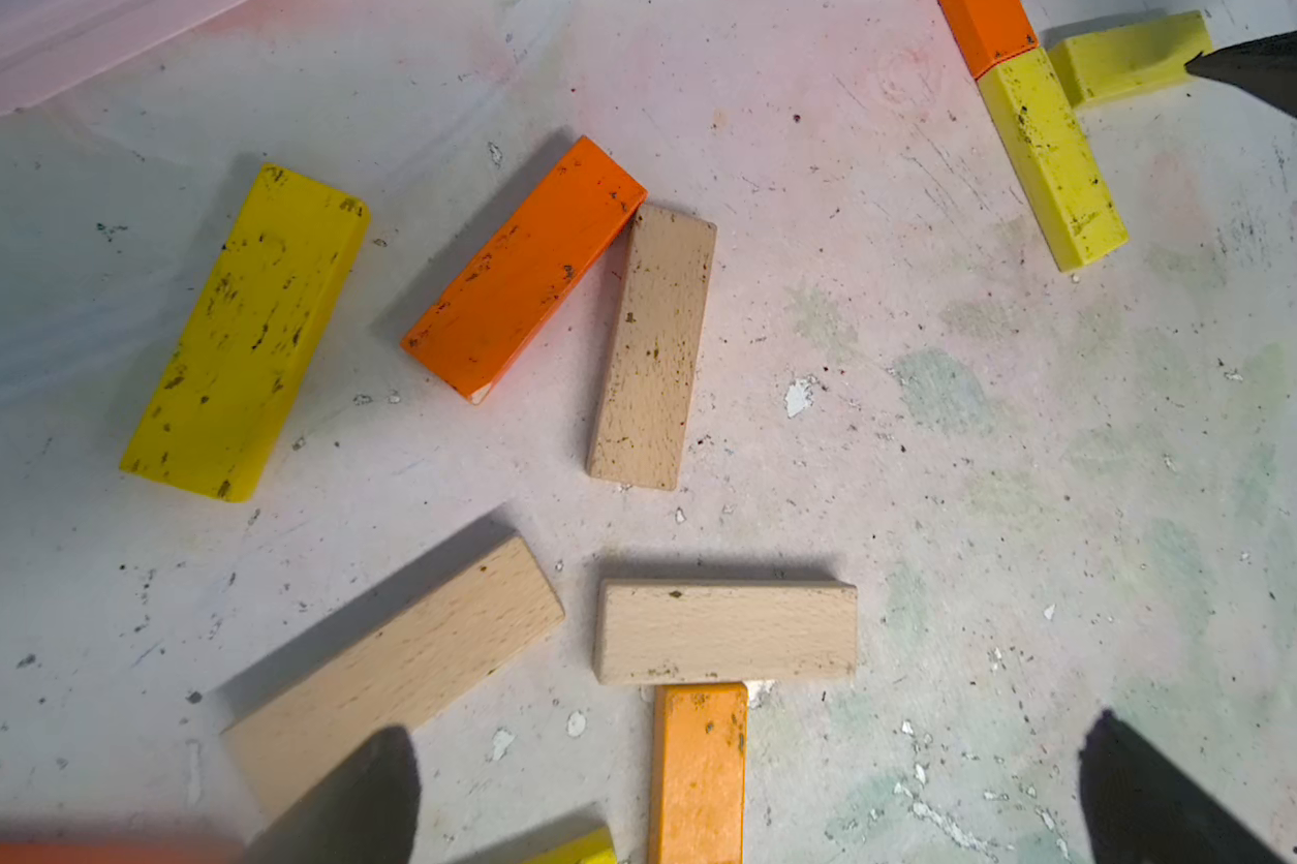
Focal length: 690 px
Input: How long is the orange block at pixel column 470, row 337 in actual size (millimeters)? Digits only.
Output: 85
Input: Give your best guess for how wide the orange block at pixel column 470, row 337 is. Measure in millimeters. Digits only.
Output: 28
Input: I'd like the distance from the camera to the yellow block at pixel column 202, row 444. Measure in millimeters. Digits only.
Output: 191
